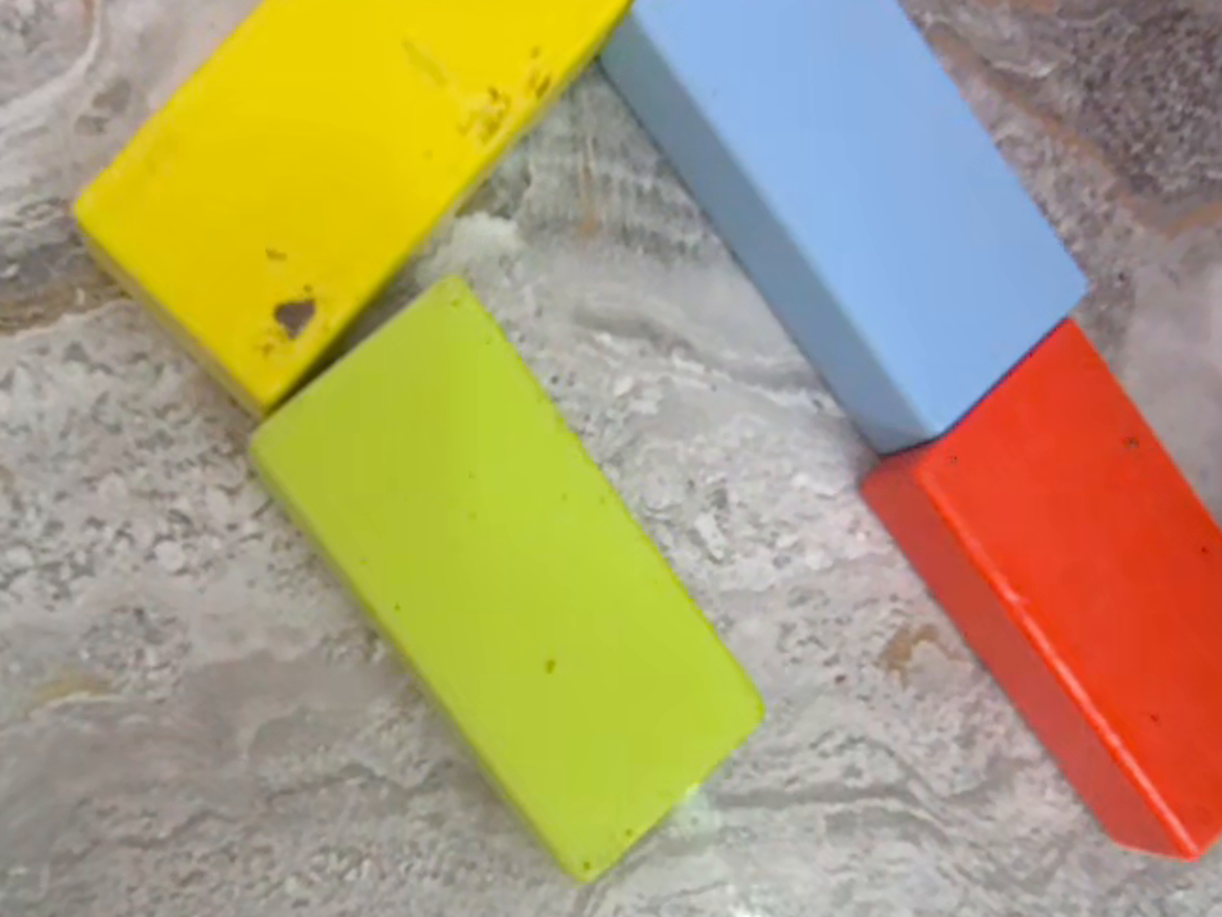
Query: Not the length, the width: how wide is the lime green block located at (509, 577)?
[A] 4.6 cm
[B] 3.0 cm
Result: [B]
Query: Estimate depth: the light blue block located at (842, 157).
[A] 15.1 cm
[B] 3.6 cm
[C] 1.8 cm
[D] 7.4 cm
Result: [A]
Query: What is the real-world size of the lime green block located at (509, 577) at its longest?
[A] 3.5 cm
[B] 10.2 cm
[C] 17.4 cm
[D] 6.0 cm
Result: [D]
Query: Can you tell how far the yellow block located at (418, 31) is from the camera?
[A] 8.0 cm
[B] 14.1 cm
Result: [B]
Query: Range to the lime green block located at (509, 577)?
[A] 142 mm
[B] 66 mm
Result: [A]
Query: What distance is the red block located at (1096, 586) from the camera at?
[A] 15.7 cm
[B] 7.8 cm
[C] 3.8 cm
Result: [A]
